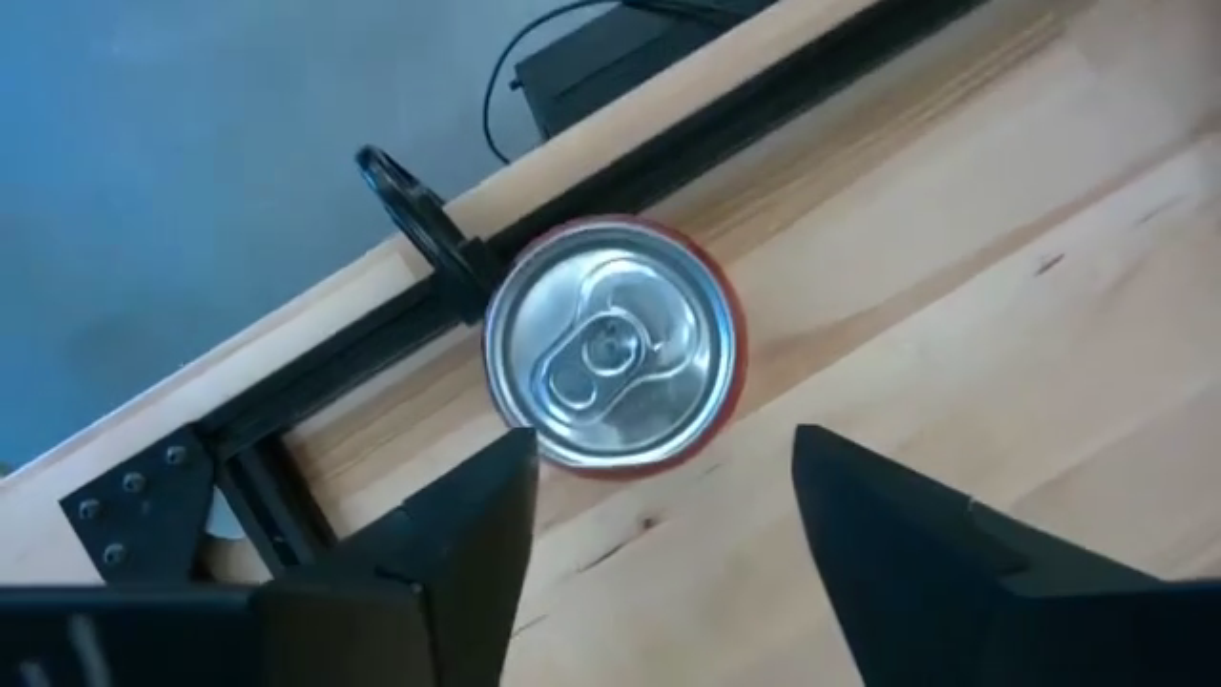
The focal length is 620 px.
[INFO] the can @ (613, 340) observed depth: 13.5 cm
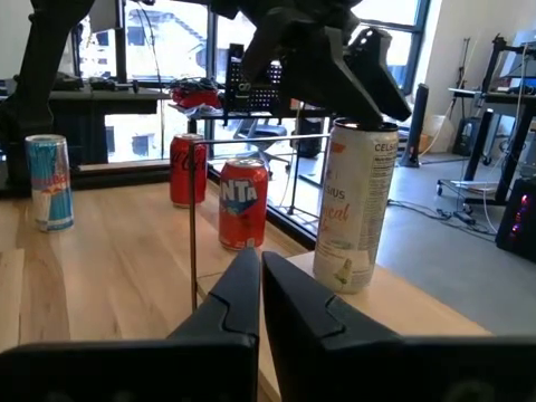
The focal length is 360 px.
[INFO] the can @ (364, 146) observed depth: 28.7 cm
